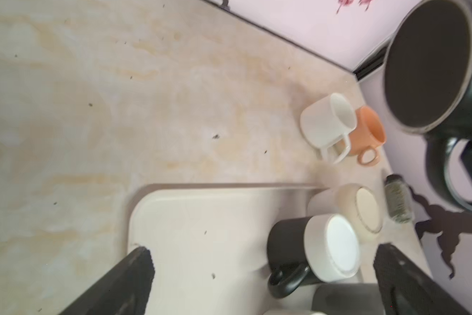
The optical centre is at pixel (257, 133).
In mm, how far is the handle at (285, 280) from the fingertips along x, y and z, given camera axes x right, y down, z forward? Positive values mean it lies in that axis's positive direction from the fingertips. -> (28, 122, 191)
